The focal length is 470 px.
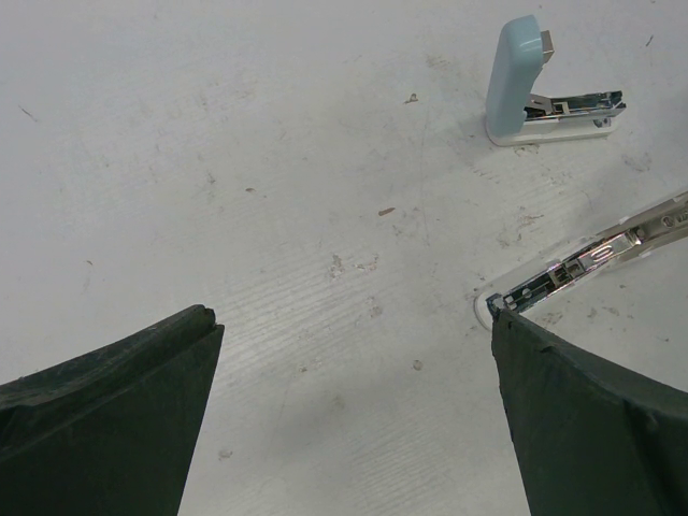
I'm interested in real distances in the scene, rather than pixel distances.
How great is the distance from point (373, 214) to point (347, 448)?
0.160 metres

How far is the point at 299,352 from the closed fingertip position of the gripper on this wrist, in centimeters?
17.2

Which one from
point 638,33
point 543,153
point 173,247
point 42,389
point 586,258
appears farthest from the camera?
point 638,33

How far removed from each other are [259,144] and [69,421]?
28.5cm

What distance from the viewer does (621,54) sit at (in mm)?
375

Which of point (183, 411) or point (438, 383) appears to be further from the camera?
point (438, 383)

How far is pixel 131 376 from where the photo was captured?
9.7 centimetres

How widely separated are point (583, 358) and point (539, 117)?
0.274 m

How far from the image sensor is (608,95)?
33.1 cm

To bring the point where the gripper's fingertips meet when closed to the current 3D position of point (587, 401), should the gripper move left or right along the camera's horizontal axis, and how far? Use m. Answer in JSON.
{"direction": "right", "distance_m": 0.041}

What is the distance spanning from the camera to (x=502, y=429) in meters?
0.310

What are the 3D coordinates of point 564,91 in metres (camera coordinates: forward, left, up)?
(0.365, -0.178, 0.134)

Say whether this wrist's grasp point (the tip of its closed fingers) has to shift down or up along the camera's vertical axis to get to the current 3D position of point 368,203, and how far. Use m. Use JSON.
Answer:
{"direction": "up", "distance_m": 0.058}

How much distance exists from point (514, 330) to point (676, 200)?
0.204 meters

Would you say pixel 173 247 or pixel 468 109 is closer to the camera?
pixel 173 247

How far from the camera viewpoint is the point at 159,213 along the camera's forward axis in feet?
1.070

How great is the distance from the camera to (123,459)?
3.71 inches

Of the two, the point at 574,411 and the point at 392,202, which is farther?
the point at 392,202

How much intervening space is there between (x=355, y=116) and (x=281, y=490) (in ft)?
0.866

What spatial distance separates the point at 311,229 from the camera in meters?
0.330

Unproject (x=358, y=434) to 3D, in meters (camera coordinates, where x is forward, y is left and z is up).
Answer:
(0.304, -0.010, -0.116)

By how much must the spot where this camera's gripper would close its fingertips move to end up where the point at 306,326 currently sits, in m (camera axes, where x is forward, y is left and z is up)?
(0.167, 0.027, -0.027)

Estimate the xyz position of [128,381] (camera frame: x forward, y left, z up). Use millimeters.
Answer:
(96, 44, -25)

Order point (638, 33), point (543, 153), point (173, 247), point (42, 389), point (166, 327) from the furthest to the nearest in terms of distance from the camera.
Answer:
point (638, 33), point (543, 153), point (173, 247), point (166, 327), point (42, 389)

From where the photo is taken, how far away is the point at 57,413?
7.5 cm

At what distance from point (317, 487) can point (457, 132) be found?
0.885 feet

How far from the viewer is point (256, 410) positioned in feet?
0.998
